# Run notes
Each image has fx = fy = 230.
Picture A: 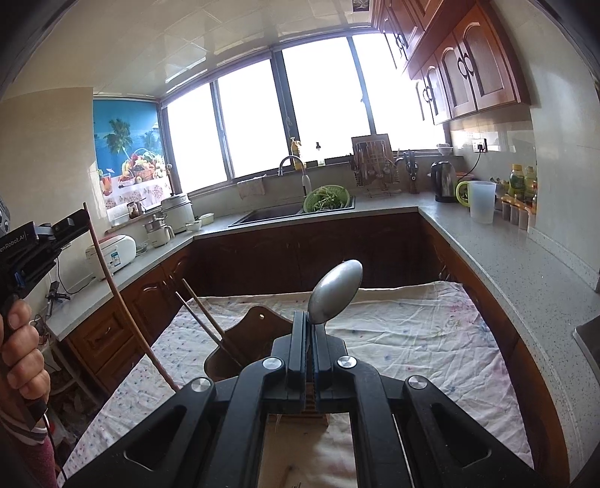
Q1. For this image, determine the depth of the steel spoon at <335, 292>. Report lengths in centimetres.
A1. 10

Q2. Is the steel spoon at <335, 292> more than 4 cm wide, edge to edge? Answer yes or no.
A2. No.

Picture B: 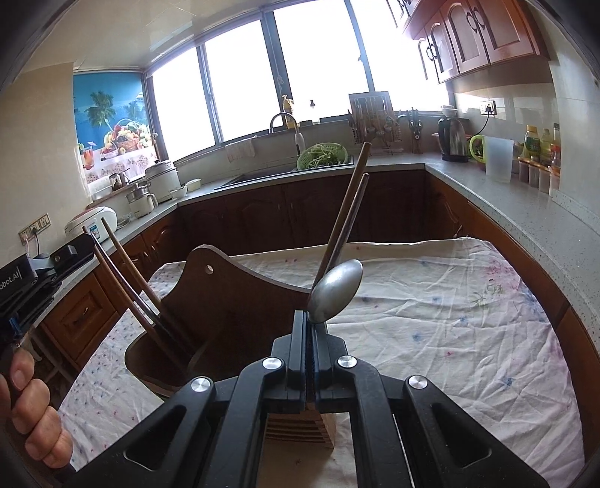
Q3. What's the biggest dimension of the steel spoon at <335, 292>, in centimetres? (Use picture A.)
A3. 4

